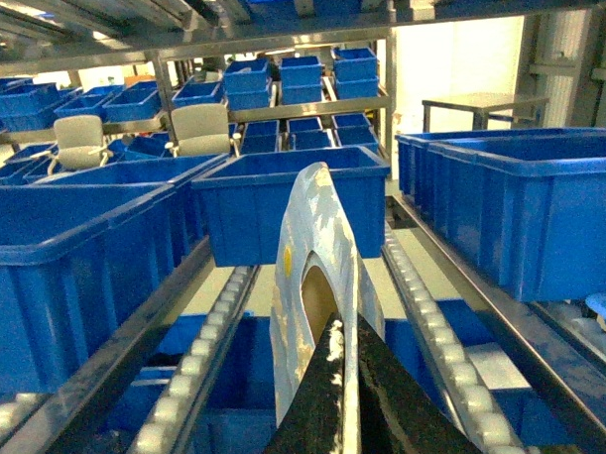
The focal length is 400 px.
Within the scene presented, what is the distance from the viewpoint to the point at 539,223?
1.449 ft

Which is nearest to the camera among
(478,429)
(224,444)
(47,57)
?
(478,429)

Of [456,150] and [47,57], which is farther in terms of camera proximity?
[47,57]

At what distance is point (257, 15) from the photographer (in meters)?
0.942

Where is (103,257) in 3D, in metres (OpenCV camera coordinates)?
(-0.232, 0.035, 0.464)

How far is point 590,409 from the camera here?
308 mm

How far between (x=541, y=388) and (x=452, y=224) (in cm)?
36.1

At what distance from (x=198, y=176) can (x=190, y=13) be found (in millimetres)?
450

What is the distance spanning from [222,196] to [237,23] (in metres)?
0.504

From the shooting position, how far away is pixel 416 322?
0.529 metres

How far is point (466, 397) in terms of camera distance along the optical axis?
1.210 ft

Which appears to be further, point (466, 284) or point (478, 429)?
point (466, 284)

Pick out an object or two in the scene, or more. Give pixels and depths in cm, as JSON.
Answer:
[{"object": "bag", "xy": [312, 228], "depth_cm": 13.0}]

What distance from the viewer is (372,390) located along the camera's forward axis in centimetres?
7.3

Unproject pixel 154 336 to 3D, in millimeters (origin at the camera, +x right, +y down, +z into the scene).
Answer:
(-196, 144, 521)

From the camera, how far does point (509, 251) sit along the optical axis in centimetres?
48.0

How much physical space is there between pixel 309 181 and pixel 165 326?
0.486 metres

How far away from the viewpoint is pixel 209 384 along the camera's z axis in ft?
1.518
